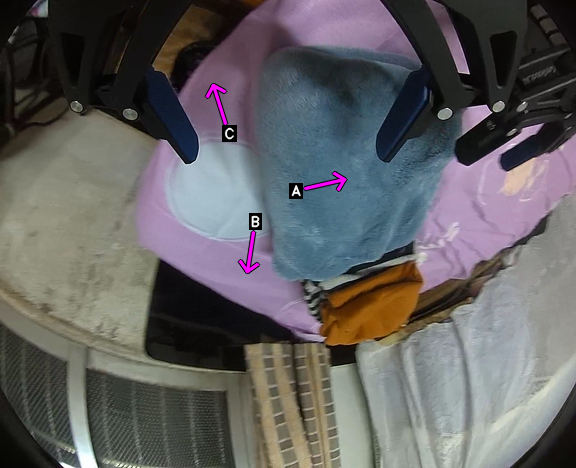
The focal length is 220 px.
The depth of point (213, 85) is 18 cm.
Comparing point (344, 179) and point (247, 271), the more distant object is point (247, 271).
